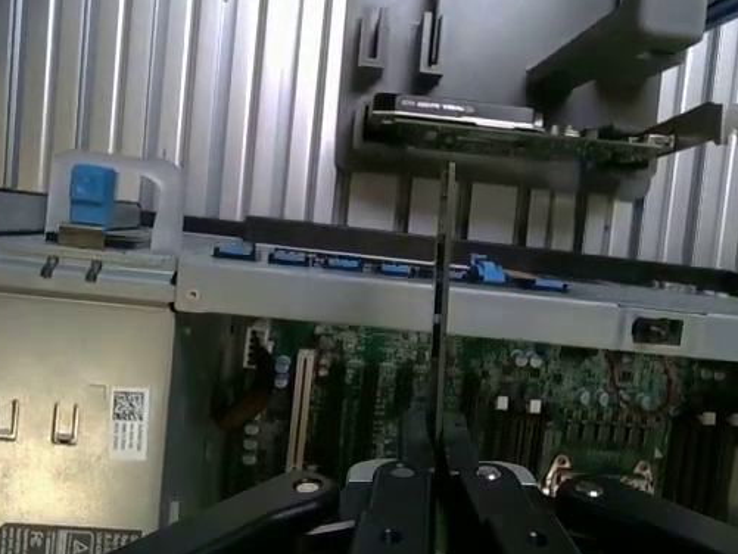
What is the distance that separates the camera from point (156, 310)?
201mm

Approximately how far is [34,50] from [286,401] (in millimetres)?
259

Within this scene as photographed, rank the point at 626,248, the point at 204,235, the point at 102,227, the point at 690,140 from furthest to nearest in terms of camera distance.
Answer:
the point at 626,248
the point at 204,235
the point at 690,140
the point at 102,227

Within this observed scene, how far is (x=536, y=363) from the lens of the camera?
1.179ft

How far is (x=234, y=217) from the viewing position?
0.360 m

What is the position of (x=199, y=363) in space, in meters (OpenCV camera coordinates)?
(-0.073, 0.037, 0.254)

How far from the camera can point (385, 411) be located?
36.4 centimetres

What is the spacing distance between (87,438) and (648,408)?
12.86 inches

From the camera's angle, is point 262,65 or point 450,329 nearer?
point 450,329

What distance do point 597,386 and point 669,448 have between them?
68 mm

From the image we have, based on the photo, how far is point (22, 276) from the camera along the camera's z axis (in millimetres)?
193

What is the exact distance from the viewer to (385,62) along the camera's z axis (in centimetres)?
34.7

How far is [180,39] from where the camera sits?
34.9 cm

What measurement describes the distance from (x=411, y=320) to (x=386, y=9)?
230 millimetres

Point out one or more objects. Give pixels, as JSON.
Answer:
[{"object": "ram", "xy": [444, 285]}]

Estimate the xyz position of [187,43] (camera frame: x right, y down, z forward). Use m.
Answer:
(-0.110, -0.142, 0.350)

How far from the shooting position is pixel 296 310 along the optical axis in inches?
7.90

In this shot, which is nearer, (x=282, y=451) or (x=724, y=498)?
(x=282, y=451)
